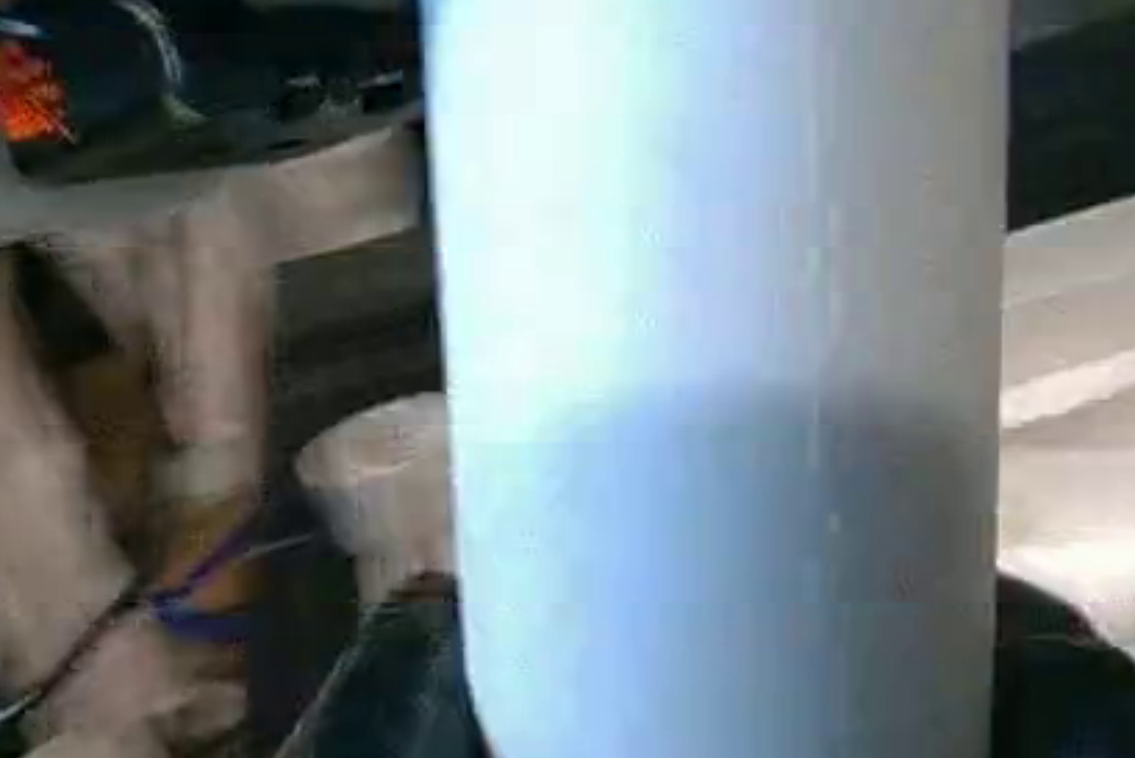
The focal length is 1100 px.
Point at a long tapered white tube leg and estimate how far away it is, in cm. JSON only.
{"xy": [720, 62], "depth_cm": 6.8}
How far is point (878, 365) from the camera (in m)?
0.073
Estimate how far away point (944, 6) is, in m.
0.071
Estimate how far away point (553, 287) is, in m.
0.074
